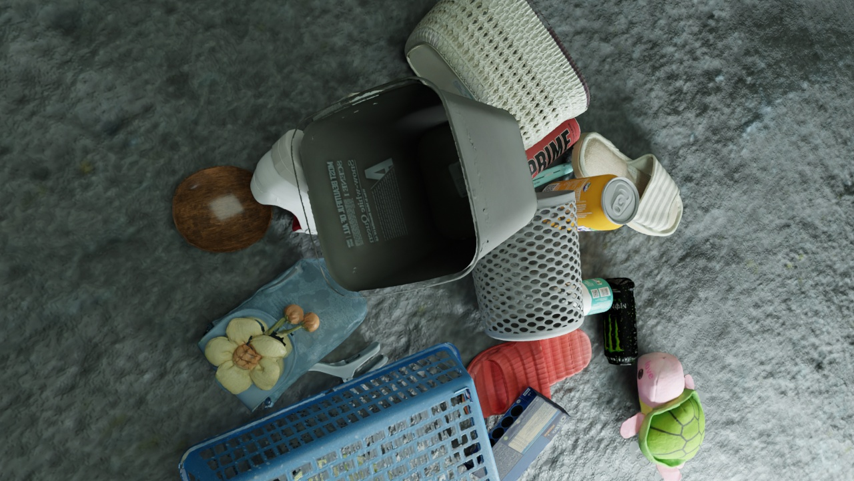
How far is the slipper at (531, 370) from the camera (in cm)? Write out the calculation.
Opposite edges: (474, 385), (591, 347)
True size parallel to the image plane ~ 18.4 cm
Size in the image = sqrt((591 - 474)**2 + (385 - 347)**2) = 123 px
Focal length ~ 610 px
Depth = focal length * true size / size in the image = 610 * 18.4 / 123 = 91.3 cm
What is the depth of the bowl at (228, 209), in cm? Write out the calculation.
Opposite edges: (172, 209), (272, 209)
True size parallel to the image plane ~ 12.0 cm
Size in the image = 272 - 172 = 100 px
Depth = focal length * true size / size in the image = 610 * 12.0 / 100 = 73.2 cm
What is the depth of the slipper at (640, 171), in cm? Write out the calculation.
Opposite edges: (582, 137), (678, 226)
True size parallel to the image plane ~ 21.4 cm
Size in the image = sqrt((678 - 582)**2 + (226 - 137)**2) = 131 px
Depth = focal length * true size / size in the image = 610 * 21.4 / 131 = 99.6 cm
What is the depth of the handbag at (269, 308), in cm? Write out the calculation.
Opposite edges: (239, 399), (357, 292)
True size parallel to the image plane ~ 18.6 cm
Size in the image = sqrt((357 - 239)**2 + (399 - 292)**2) = 159 px
Depth = focal length * true size / size in the image = 610 * 18.6 / 159 = 71.4 cm
